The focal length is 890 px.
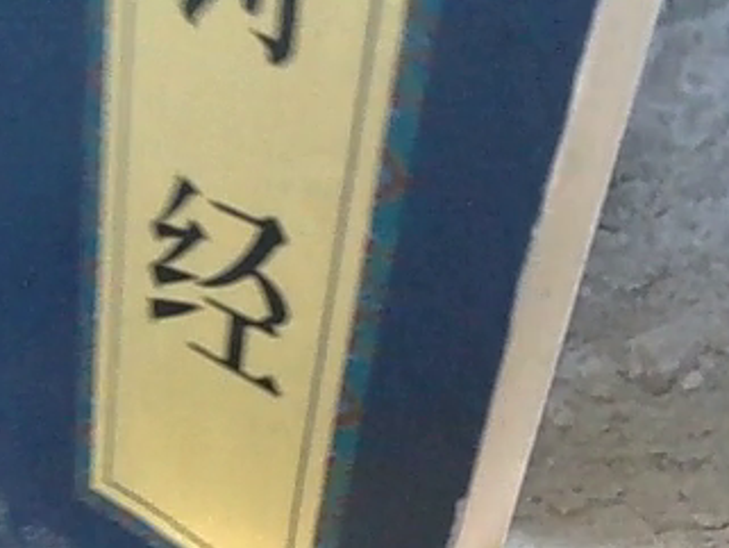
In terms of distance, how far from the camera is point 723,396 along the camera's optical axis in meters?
0.09

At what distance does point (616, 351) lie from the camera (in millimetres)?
95

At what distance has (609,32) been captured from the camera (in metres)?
0.08

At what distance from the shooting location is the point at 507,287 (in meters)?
0.08

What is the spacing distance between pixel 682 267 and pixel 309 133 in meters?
0.04

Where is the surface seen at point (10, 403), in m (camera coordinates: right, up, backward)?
(-0.046, -0.017, -0.109)

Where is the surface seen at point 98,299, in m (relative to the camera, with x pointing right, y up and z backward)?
(-0.030, -0.003, -0.098)

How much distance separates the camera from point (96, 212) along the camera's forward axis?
0.10 m

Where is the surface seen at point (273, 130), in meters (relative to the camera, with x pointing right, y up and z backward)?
(-0.009, 0.014, -0.084)

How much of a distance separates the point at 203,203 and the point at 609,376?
0.150 feet

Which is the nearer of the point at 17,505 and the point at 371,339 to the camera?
the point at 371,339

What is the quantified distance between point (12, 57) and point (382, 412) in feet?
0.18

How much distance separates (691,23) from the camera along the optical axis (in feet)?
0.28

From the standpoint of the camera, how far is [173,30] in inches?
3.35

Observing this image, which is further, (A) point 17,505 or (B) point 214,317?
(A) point 17,505

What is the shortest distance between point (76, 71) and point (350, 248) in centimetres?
3.5

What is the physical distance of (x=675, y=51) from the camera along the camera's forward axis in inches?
3.36

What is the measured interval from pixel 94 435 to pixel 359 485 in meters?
0.04

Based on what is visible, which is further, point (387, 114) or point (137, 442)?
point (137, 442)

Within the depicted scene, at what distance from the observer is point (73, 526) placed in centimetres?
11.1

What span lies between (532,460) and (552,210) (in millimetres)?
35
